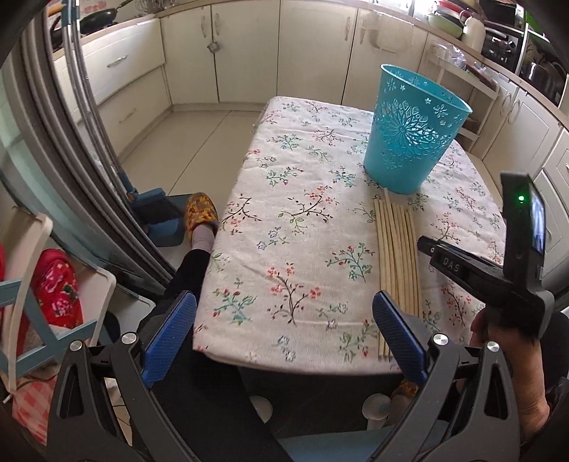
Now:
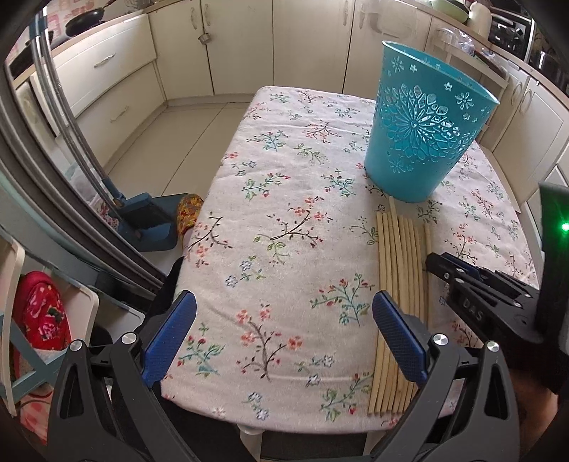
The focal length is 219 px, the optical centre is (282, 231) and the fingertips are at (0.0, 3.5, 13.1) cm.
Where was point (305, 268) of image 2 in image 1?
[320, 237]
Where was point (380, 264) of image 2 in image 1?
[378, 237]
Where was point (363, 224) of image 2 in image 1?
[363, 208]
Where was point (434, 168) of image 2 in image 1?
[419, 165]
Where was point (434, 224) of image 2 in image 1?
[421, 211]
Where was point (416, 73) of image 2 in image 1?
[404, 91]
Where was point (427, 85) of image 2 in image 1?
[412, 100]
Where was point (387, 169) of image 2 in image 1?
[382, 166]
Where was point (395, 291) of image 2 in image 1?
[391, 258]
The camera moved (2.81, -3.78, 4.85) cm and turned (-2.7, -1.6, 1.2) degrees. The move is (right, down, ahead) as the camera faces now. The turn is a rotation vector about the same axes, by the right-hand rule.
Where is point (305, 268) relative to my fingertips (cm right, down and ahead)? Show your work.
Same point in image 1: (320, 237)
Lens distortion: small
With the camera's turn undone = (320, 237) rotated by (2.7, 1.6, -1.2) degrees = (326, 226)
Shift in y = 226 - 268 = -42 px
Pixels from centre = 226 - 231 = -5 px
Depth = (focal length × move down - pixels from centre × move ahead) / shift = (219 × (-3.78) - (-5) × 4.85) / (-42) = (-827.82 - (-24.25)) / (-42) = -803.57 / (-42) = 19.1 cm
Right of the camera = (x - centre x) × depth / focal length = (305 - 282) × 19.1 / 219 = 2.0 cm
Down from the camera = (y - centre y) × depth / focal length = (268 - 231) × 19.1 / 219 = 3.2 cm
From the fingertips = (right, down, depth) - fingertips = (2.0, 3.2, 19.1) - (0.0, 3.5, 13.1) = (2.0, -0.3, 6.0) cm
Between the fingers? no
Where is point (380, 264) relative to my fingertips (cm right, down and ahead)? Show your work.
Same point in image 1: (378, 237)
Lens distortion: too large to triangulate
Estimated depth ≈ 18.9 cm
Right of the camera ≈ 9.1 cm
Down from the camera ≈ 3.0 cm
From the fingertips = (right, down, depth) - fingertips = (9.1, 3.0, 18.9) - (0.0, 3.5, 13.1) = (9.1, -0.5, 5.8) cm
Between the fingers? no
